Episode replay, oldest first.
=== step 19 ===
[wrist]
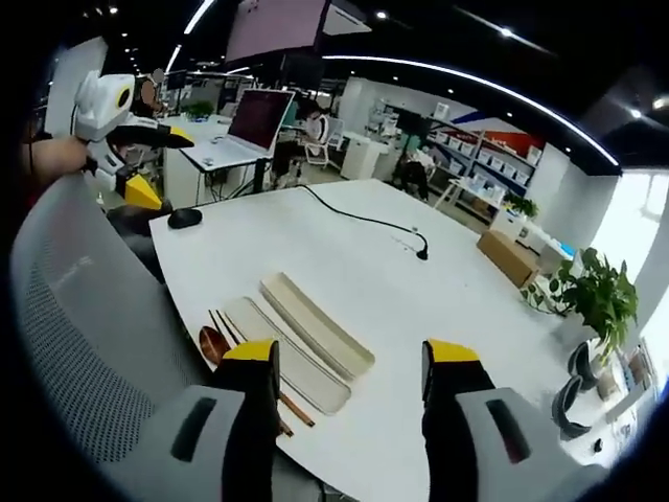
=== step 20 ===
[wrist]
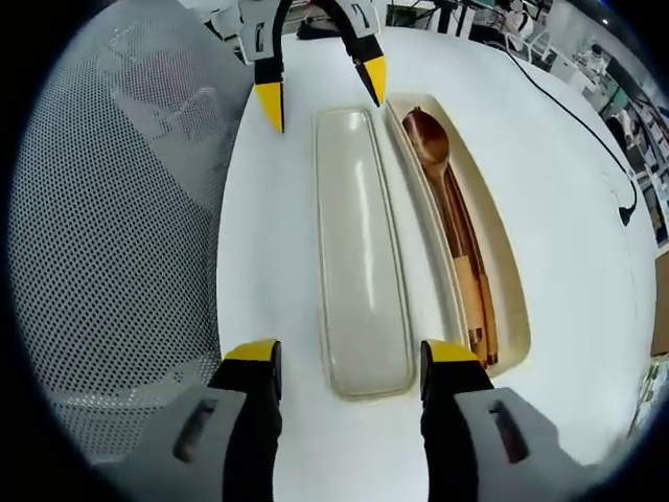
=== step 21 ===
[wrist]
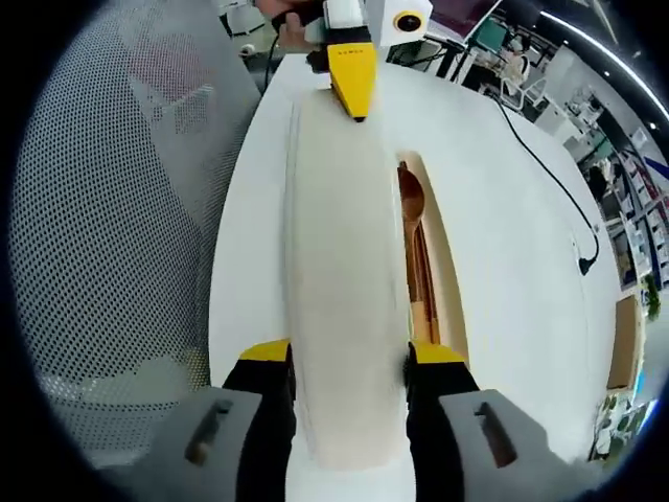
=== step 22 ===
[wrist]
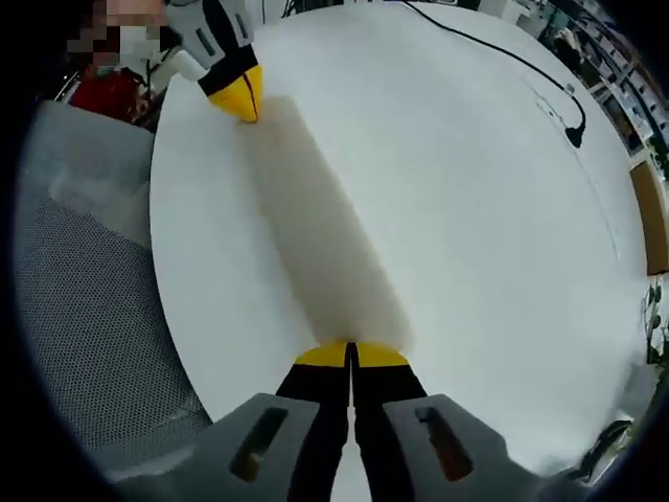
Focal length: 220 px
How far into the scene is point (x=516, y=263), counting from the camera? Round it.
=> 15 centimetres
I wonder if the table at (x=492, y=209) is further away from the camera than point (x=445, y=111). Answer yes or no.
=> No
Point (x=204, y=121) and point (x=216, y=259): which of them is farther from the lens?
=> Point (x=204, y=121)
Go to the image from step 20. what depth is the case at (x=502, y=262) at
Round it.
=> 12 centimetres
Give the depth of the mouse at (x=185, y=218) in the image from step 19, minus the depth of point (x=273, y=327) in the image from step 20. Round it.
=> 33 centimetres
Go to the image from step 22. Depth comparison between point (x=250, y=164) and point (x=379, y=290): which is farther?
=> Point (x=250, y=164)
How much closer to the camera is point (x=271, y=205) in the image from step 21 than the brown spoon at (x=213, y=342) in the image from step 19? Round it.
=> 6 centimetres
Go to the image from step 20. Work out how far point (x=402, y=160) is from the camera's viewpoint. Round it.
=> 17 centimetres
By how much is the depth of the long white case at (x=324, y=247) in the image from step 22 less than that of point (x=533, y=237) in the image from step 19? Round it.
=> 255 centimetres
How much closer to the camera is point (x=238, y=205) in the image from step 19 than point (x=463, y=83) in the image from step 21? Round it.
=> 89 centimetres
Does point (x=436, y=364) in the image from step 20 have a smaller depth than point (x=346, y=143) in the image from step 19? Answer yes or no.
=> Yes
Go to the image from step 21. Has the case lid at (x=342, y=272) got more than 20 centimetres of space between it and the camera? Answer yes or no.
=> No
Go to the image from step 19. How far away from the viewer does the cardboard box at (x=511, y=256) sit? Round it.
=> 69 centimetres
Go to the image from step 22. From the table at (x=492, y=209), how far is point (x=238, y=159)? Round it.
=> 24 centimetres
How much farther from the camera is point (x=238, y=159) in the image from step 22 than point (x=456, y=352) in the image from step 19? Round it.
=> 10 centimetres
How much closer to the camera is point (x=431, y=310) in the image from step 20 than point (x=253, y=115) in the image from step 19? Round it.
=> 60 centimetres
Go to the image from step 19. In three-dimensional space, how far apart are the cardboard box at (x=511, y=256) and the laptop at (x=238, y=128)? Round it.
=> 125 centimetres
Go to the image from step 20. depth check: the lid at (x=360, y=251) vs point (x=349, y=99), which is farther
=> Point (x=349, y=99)
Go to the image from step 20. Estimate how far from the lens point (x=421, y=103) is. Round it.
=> 18 centimetres
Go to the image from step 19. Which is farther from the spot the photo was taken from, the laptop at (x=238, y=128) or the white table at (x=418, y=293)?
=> The laptop
